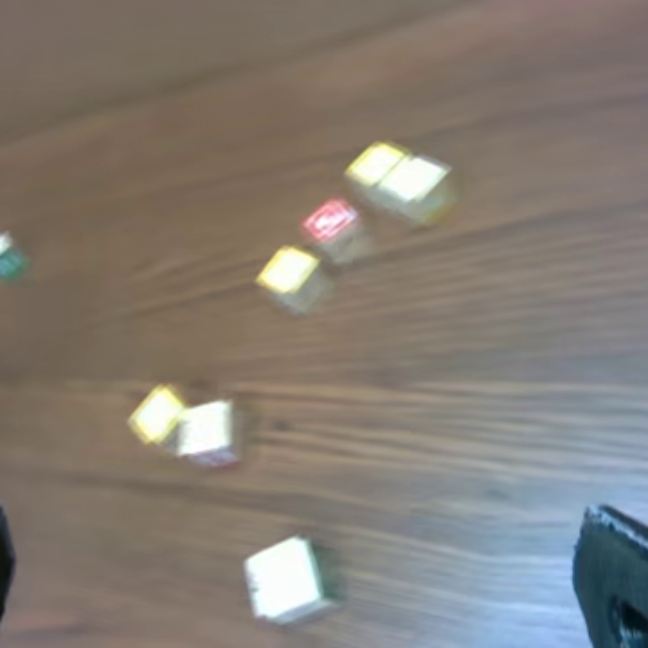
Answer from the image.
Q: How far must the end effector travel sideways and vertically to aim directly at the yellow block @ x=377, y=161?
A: Roughly 2.3 inches to the right and 0.1 inches up.
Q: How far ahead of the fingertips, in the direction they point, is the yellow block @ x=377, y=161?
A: About 13.8 inches, forward only.
